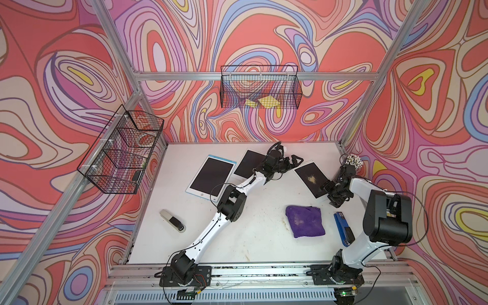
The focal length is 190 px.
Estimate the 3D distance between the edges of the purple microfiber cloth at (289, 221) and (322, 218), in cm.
15.1
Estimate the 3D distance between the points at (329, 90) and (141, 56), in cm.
94.8
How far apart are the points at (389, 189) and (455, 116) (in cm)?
38.9
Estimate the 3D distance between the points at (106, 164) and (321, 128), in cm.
115.1
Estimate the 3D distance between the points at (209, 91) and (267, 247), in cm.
83.0
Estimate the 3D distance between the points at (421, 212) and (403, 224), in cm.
34.9
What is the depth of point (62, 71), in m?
0.566
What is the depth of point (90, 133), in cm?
67.4
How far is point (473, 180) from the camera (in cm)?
54.6
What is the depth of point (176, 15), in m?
0.750
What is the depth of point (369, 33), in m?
0.801
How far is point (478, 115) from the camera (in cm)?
53.5
